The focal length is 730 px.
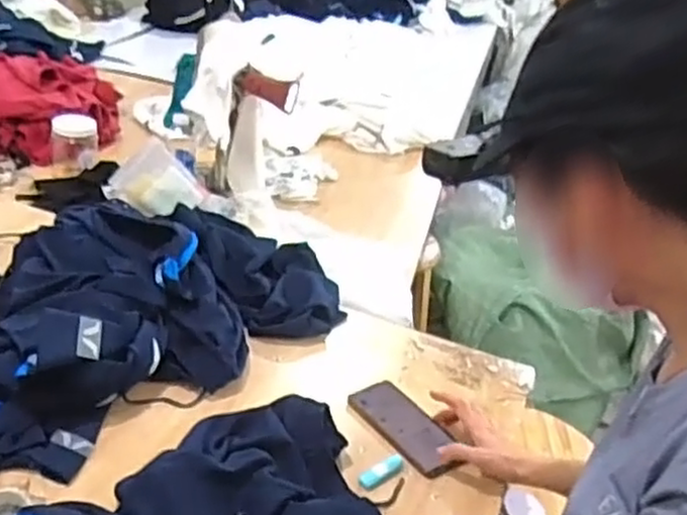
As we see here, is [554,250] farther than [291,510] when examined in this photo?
No

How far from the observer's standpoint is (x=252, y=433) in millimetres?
859

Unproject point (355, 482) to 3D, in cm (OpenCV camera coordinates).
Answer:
(1.4, 27.1, 87.1)

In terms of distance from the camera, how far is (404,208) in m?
1.731

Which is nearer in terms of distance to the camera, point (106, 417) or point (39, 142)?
point (106, 417)

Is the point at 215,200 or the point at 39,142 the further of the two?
the point at 39,142

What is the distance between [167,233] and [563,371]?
1392 mm

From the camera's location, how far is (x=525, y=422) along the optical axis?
4.492ft

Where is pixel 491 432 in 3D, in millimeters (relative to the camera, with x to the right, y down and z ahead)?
(183, 220, 927)

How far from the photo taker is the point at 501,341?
6.766 ft

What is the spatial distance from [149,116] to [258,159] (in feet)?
1.980

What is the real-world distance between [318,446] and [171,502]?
0.195 metres

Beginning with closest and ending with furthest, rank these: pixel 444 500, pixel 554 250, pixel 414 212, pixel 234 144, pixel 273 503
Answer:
pixel 554 250
pixel 273 503
pixel 444 500
pixel 234 144
pixel 414 212

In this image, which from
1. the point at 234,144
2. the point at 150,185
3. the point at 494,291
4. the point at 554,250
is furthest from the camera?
the point at 494,291

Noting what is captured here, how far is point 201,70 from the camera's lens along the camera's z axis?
142.2cm

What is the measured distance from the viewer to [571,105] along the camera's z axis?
525 mm

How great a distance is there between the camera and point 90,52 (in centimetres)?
233.4

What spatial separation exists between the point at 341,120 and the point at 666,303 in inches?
60.86

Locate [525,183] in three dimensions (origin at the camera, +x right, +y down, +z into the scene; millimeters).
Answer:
(138, -56, 586)

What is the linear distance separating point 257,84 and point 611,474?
0.918 m

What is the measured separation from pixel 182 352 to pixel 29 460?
0.251 m

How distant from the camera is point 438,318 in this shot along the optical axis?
2.077 metres

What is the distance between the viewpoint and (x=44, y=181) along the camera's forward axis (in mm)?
1522
